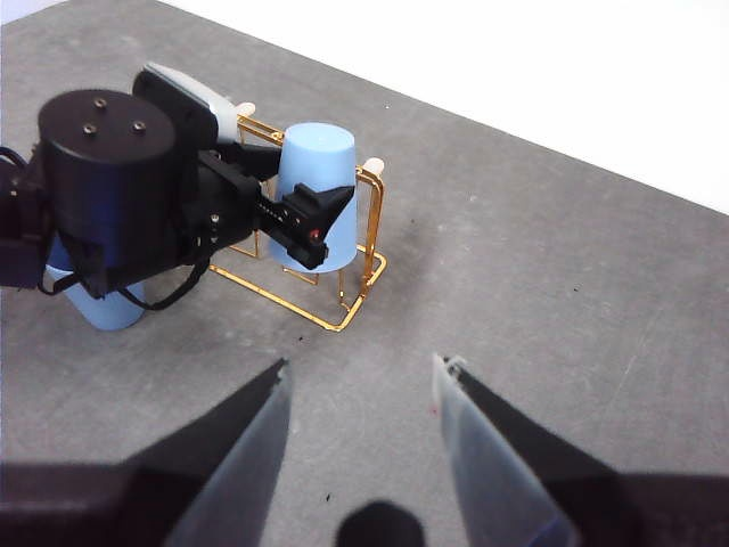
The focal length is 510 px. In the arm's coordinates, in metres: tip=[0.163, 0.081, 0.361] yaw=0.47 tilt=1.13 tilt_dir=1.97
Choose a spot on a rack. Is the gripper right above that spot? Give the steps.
Rack: at (371, 234)
Going straight down, the gripper lands: below the picture
Offset right in the picture ≈ 0.035 m
Offset up in the picture ≈ 0.306 m
Picture right, in the arm's axes = (cos(yaw), sin(yaw)) = (cos(0.47), sin(0.47)) = (0.892, 0.453)
Picture up, in the arm's axes = (-sin(yaw), cos(yaw)) = (-0.453, 0.892)
Move = offset right × picture right + offset up × picture up = 0.035 × (0.892, 0.453) + 0.306 × (-0.453, 0.892) = (-0.107, 0.289) m
Target = tip + move = (0.163, 0.081) + (-0.107, 0.289) = (0.056, 0.370) m
Length of the move = √((-0.107)² + 0.289²) = 0.308 m
Lined up (within 0.02 m)? 0.308 ≥ 0.02, so no
